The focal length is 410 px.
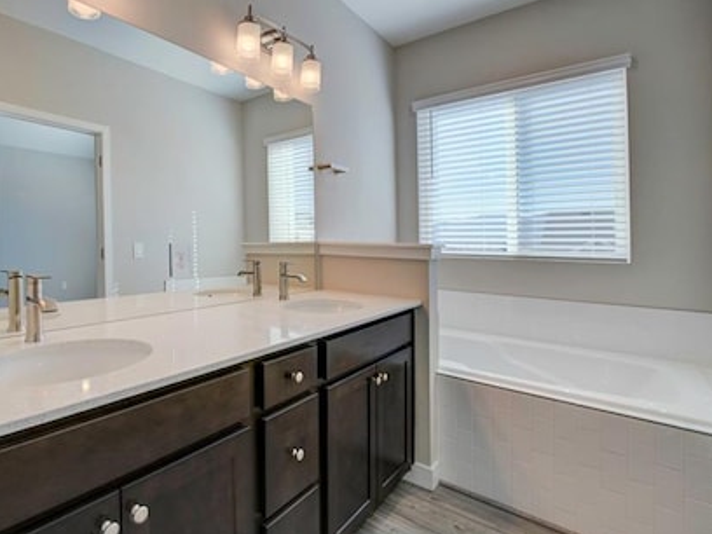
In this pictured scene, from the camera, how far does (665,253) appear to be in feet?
8.47

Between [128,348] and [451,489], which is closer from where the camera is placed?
[128,348]

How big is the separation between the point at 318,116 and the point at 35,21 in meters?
1.48

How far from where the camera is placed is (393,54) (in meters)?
3.09

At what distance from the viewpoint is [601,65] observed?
2.55m

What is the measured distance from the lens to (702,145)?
8.08ft

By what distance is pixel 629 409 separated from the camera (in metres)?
1.83

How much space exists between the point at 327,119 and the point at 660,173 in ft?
6.02

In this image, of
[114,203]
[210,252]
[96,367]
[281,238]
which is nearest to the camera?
[96,367]

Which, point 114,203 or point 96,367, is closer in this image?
point 96,367

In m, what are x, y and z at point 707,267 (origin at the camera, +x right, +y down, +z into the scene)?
(1.75, -0.02, 2.51)

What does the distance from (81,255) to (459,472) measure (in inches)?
74.5

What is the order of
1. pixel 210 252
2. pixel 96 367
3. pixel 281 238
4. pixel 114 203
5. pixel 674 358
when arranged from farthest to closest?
1. pixel 674 358
2. pixel 281 238
3. pixel 210 252
4. pixel 114 203
5. pixel 96 367

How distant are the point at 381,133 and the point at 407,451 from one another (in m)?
2.05

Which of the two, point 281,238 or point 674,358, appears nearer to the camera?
point 281,238

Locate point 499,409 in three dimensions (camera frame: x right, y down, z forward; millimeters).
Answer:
(586, 605, 2004)

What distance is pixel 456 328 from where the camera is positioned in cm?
307

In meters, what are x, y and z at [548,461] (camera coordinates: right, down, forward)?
(0.74, 0.78, 1.93)

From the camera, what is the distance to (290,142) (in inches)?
81.9

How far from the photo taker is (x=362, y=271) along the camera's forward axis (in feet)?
7.33

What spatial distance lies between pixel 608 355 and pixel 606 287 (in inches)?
15.0

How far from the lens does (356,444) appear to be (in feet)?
5.18

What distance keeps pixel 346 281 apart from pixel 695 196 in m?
1.87
